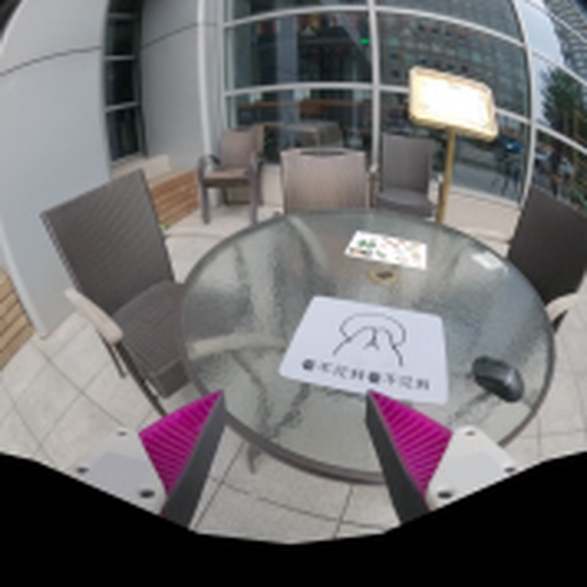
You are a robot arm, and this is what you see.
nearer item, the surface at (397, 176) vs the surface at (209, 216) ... the surface at (397, 176)
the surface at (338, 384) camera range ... 16.6 inches
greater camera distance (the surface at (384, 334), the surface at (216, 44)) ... the surface at (216, 44)
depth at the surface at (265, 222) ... 36.8 inches
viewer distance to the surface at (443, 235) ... 32.9 inches
